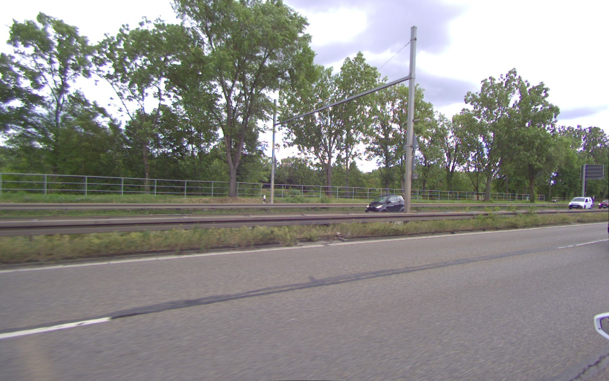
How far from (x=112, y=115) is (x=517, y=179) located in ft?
211

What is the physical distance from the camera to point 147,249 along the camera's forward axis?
7318 millimetres

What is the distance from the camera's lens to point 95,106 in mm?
28481

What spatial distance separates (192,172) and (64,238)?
73.3 ft

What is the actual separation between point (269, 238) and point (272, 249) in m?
0.99

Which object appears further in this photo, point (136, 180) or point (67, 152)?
point (136, 180)

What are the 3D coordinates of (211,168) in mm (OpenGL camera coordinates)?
(-8685, 2172, -28487)

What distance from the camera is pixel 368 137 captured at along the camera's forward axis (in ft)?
140

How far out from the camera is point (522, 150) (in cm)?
3615

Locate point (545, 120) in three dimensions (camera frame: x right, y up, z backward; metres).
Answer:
(29.86, 8.68, -39.14)

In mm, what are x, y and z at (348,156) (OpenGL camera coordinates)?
(5221, 4399, -38856)

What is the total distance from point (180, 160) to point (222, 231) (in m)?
21.8

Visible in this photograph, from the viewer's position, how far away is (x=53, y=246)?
6747mm

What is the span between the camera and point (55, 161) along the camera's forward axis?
931 inches

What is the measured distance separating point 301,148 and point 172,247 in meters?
28.5

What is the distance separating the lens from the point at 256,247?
8.38 m

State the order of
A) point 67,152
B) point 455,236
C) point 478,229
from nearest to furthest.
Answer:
1. point 455,236
2. point 478,229
3. point 67,152

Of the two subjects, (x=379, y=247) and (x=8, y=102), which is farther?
(x=8, y=102)

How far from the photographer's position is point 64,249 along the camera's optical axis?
6613 millimetres

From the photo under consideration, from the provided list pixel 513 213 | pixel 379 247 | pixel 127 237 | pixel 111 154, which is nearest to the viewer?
pixel 127 237

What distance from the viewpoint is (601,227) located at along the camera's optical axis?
9174 mm

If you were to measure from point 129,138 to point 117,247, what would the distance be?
2686 cm

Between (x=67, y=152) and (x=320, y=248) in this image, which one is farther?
(x=67, y=152)
